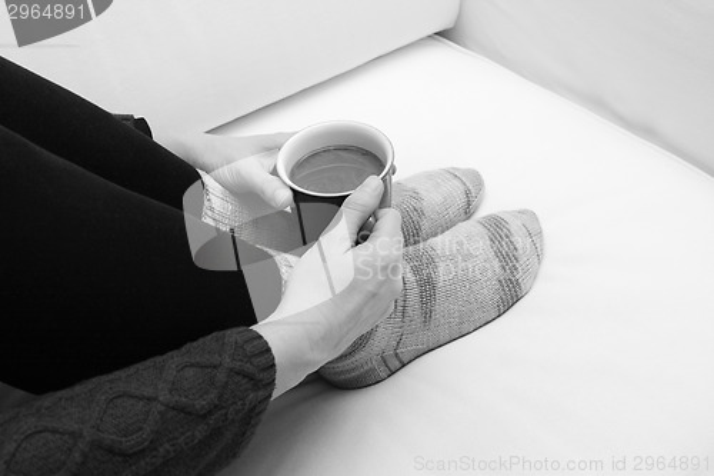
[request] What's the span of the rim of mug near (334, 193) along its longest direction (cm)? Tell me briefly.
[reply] 8.7 cm.
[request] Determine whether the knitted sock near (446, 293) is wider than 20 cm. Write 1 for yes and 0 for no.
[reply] 0
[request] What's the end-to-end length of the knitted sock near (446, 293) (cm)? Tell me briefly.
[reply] Approximately 23.0 cm.
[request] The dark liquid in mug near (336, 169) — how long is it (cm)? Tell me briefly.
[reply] 7.2 cm, roughly.
